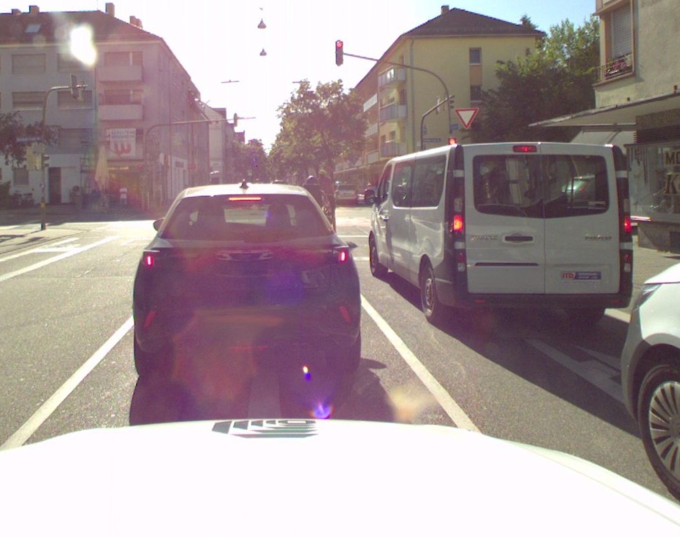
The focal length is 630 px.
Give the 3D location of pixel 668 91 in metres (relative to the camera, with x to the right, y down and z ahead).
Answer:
(6.53, -3.61, 13.51)

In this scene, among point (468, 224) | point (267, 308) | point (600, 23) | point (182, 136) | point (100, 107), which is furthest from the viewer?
point (182, 136)

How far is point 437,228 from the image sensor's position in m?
6.88

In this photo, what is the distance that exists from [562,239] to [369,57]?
56.2 feet

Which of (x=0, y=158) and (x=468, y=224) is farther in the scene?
(x=0, y=158)

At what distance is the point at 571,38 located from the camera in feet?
161

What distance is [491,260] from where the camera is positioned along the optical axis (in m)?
6.55

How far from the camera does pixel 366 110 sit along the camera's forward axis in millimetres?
66424

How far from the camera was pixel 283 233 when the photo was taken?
4820 mm

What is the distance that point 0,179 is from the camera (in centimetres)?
4407

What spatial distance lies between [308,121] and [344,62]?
31381 mm

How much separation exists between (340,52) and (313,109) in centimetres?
3156

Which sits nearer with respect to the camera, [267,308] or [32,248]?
[267,308]

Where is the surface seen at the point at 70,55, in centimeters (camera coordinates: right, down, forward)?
(-2030, -1559, 4348)

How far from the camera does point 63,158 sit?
145ft

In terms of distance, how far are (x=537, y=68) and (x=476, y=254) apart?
37.0m

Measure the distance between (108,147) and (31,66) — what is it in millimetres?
8879

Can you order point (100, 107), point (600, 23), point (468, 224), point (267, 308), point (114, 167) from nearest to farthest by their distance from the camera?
point (267, 308) < point (468, 224) < point (600, 23) < point (100, 107) < point (114, 167)

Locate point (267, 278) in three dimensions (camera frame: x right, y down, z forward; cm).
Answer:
(-56, 6, 467)

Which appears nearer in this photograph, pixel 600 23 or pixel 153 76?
pixel 600 23

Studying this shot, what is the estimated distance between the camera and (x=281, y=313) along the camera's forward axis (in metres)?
4.62

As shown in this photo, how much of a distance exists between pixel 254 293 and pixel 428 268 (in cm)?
305

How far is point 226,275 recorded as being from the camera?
4.58 metres
